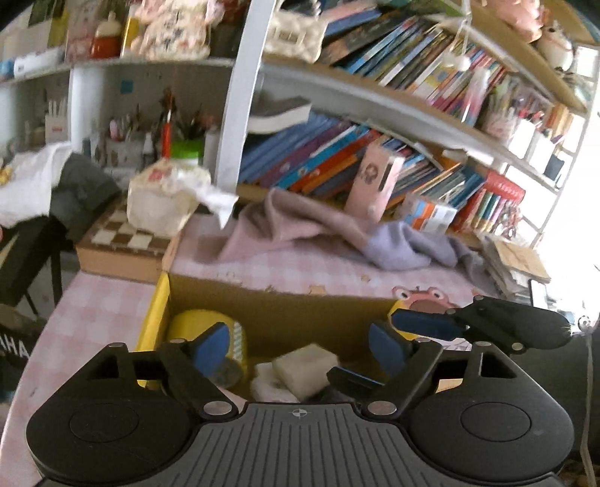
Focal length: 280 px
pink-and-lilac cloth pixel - (x=319, y=232)
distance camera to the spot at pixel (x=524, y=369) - 10.6 centimetres
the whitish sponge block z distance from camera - 25.0 centimetres
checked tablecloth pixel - (x=101, y=304)
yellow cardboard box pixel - (x=279, y=311)
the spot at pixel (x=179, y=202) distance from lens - 34.2 centimetres
